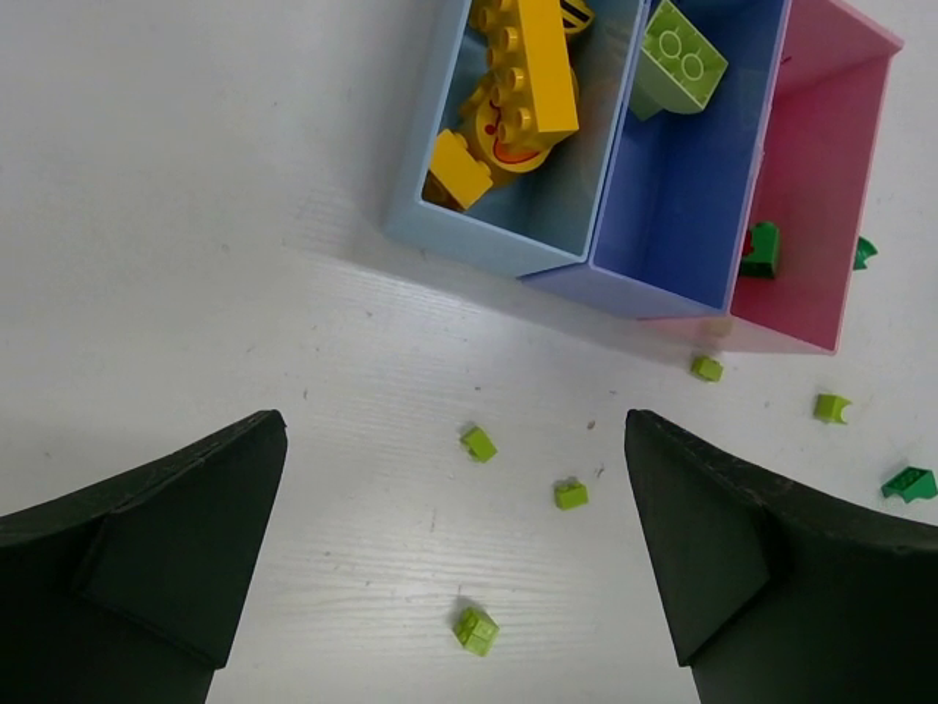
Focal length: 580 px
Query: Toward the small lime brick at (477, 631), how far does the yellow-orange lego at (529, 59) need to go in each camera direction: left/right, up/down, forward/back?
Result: 2.1cm to the left, 25.5cm down, 5.7cm forward
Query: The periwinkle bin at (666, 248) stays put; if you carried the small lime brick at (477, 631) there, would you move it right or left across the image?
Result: right
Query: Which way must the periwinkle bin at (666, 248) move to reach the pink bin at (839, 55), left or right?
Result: right
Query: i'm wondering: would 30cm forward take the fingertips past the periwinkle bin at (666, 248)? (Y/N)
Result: Y
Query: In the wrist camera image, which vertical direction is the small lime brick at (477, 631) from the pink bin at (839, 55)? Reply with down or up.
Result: down
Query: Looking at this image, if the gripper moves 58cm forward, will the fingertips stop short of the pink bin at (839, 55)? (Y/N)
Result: N
